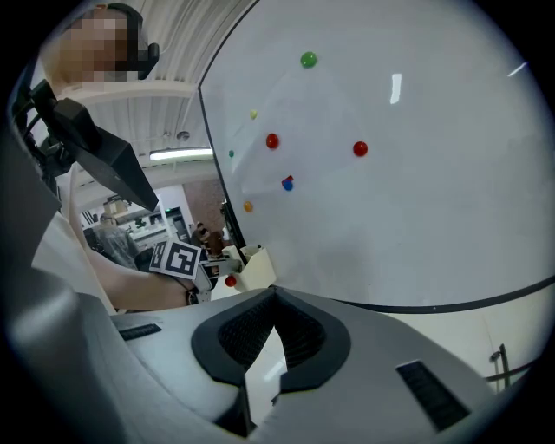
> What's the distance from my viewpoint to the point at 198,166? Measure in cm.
289.2 cm
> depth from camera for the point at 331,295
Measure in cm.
25.7 cm
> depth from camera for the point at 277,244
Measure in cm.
33.3 cm
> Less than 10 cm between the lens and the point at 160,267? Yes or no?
no
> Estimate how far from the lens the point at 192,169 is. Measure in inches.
109.8 in
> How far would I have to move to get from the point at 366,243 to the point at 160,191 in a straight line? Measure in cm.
449.6 cm
